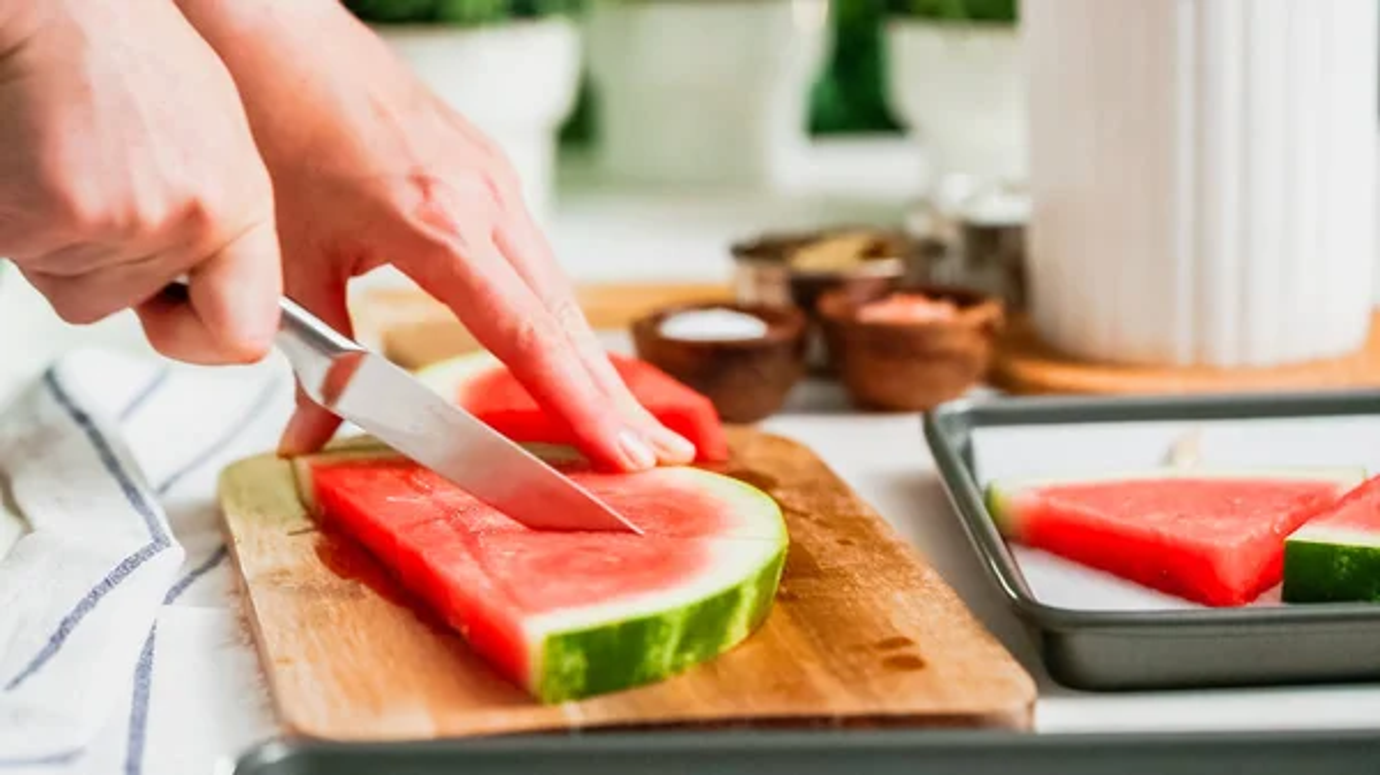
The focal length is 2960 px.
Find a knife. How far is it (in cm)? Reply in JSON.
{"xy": [431, 431], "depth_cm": 96.2}
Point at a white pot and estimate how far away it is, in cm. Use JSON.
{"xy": [502, 86], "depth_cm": 140.5}
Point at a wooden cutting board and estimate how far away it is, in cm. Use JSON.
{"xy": [773, 677], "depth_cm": 87.6}
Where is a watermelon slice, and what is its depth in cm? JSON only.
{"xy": [566, 576], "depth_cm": 90.6}
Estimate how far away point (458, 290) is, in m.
1.012
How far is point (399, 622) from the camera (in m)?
0.916
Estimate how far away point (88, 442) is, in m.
1.053
